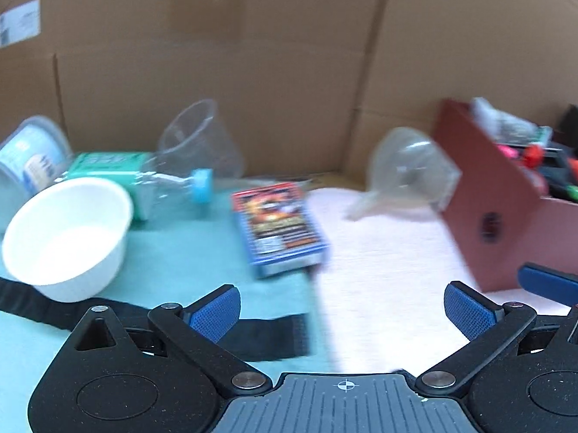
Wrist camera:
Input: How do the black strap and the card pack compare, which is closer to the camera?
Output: the black strap
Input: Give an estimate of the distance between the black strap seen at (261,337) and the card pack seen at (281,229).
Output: about 8 centimeters
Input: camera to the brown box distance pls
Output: about 21 centimeters
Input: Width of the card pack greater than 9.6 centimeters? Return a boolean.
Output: false
